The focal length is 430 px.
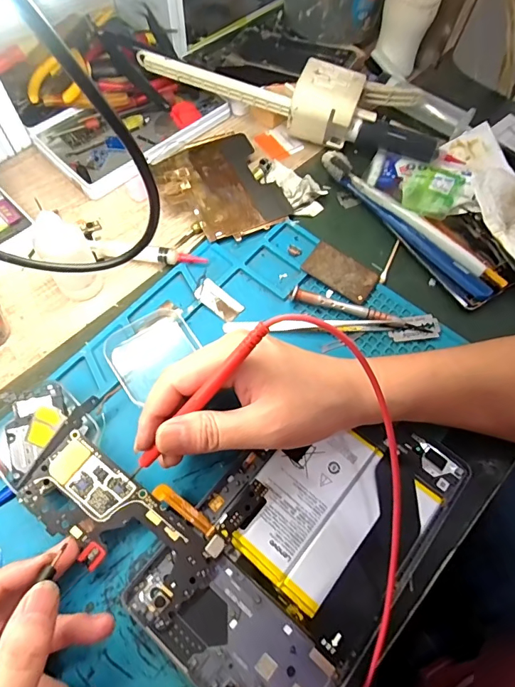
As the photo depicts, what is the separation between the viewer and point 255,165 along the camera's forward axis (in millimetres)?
409

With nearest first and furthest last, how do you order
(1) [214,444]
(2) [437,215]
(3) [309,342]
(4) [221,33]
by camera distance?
(1) [214,444] < (3) [309,342] < (2) [437,215] < (4) [221,33]

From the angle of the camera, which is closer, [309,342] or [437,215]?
[309,342]

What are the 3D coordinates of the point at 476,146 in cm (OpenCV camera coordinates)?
(21.8, -19.7, 42.4)

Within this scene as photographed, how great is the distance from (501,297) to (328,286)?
0.153 meters

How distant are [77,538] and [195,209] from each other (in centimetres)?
27.1

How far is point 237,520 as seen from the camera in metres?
0.268

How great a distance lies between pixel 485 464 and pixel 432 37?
1.553 ft

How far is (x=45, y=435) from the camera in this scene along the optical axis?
0.923ft

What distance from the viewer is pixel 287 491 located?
283 millimetres

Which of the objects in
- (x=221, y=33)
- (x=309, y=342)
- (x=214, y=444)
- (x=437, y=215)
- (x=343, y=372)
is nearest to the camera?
(x=214, y=444)

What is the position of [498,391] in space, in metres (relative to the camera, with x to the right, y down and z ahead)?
(0.149, 0.030, 0.263)

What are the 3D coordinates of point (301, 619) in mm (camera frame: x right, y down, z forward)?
(26, 165, 254)

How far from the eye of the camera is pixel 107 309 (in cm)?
34.6

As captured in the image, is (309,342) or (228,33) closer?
(309,342)

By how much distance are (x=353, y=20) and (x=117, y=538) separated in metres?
0.547

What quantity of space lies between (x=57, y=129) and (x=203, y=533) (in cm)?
40.3

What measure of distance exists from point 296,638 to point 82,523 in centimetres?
14.5

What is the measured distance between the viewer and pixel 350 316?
348 mm

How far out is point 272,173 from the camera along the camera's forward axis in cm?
40.7

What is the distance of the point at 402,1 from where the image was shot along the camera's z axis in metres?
0.426

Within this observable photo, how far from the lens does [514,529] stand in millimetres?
495

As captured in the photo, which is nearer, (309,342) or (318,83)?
(309,342)
